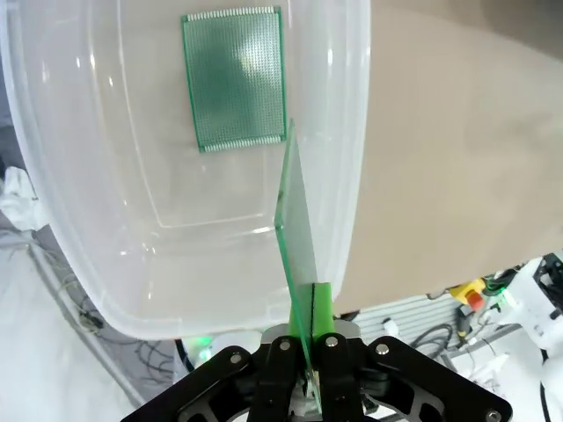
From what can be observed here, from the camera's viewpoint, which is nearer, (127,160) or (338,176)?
(338,176)

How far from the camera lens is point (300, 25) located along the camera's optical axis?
9.18 inches

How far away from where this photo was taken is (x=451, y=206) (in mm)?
387

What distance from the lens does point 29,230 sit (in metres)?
1.25

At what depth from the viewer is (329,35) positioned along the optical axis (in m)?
0.18

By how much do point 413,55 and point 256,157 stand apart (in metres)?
0.18

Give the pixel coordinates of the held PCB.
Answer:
(295,229)

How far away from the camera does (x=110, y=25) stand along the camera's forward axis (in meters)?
0.20

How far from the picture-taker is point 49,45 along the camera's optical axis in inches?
6.17

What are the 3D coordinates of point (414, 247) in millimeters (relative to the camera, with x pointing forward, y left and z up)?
(415, -184, -44)

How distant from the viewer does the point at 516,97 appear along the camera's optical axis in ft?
1.01

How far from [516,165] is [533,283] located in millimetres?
604

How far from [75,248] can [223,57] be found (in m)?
0.19

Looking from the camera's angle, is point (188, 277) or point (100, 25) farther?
point (188, 277)

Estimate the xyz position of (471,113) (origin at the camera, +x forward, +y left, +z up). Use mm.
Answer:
(313, -220, 118)

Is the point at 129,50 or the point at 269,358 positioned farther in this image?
the point at 129,50

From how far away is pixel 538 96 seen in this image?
1.023 ft

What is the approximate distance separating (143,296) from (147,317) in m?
0.03
